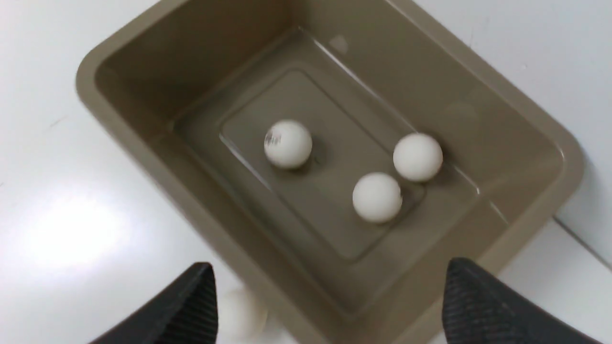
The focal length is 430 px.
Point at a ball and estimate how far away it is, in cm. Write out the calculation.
Pixel: (377, 191)
Edges: (377, 172), (377, 222)
Apparent size = 222 - 172 = 50 px
Real size ≈ 4.1 cm
Distance = focal length · real size / apparent size = 430 · 4.1 / 50 = 35.3 cm
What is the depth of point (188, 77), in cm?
38.4
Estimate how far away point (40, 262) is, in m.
0.364
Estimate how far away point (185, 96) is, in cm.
39.3
